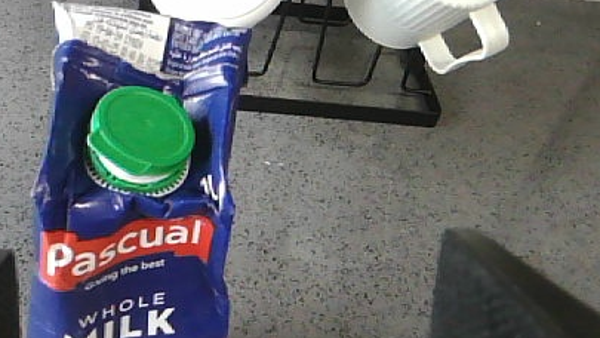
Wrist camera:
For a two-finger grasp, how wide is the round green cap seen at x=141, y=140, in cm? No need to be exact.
3 cm
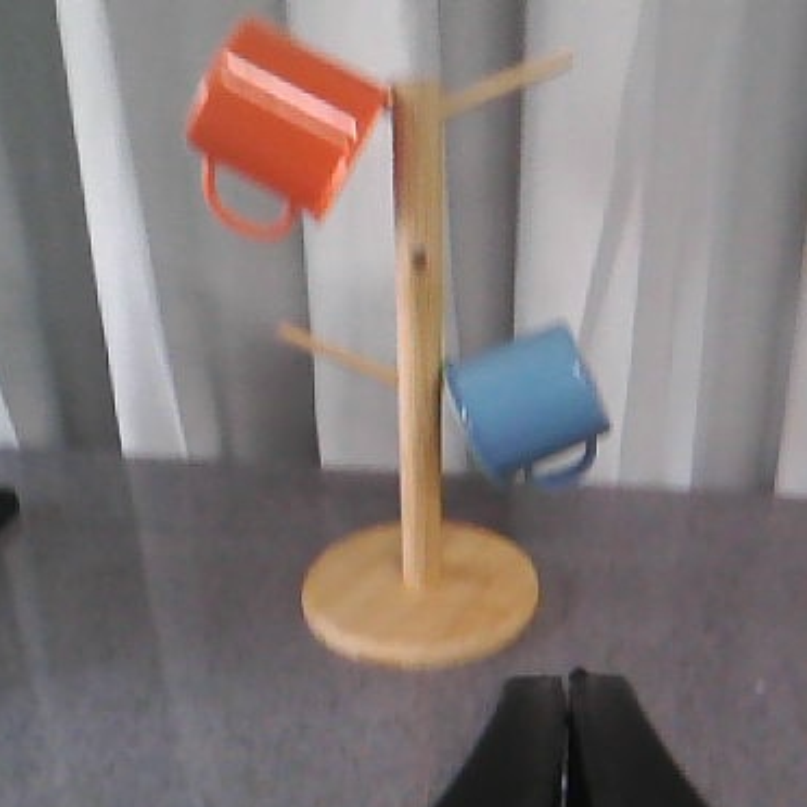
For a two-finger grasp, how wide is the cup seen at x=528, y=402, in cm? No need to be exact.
7 cm
